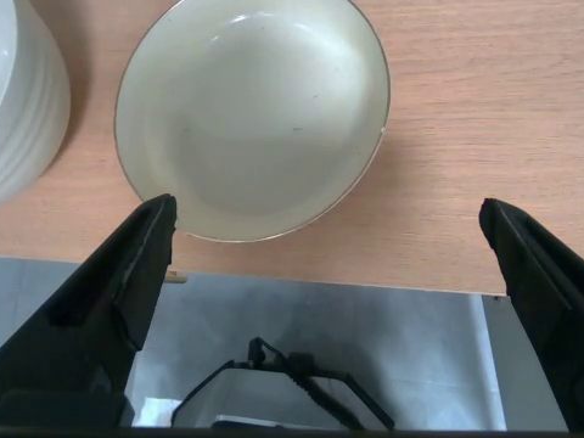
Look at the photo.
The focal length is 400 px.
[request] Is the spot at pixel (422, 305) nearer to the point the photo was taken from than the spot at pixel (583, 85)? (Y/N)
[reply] N
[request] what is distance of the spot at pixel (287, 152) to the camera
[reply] ~22.3 centimetres
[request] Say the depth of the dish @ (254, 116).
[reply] ~23.4 centimetres
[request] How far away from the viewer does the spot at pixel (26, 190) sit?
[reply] ~25.5 centimetres
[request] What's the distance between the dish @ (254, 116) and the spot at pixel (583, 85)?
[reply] ~17.6 centimetres
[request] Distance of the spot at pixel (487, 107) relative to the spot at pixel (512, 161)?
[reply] ~3.2 centimetres
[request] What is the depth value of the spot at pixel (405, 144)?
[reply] ~21.0 centimetres
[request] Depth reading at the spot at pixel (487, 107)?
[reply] ~20.7 centimetres
